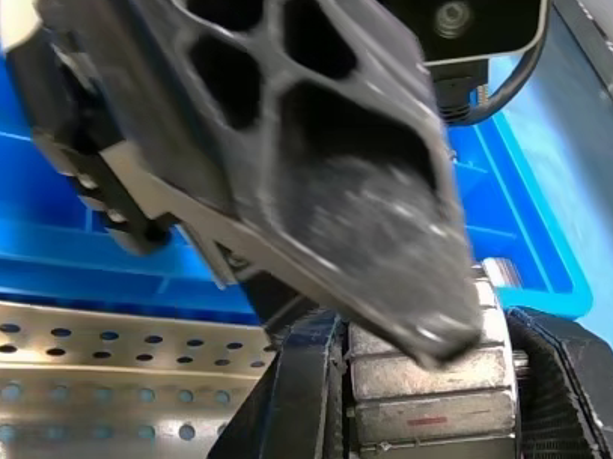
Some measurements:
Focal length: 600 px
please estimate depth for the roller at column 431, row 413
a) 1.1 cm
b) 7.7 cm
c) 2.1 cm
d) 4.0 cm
b
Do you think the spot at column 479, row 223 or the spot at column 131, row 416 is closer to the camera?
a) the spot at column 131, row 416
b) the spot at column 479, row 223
a
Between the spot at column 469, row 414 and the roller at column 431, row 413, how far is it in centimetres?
0.5 cm
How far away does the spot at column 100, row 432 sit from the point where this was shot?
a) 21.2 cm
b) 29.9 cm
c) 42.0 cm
a
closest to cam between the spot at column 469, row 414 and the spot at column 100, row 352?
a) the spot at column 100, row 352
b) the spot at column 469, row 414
b
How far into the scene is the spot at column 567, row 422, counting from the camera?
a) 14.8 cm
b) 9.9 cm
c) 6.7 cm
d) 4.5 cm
c
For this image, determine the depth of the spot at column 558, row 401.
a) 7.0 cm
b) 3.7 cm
a
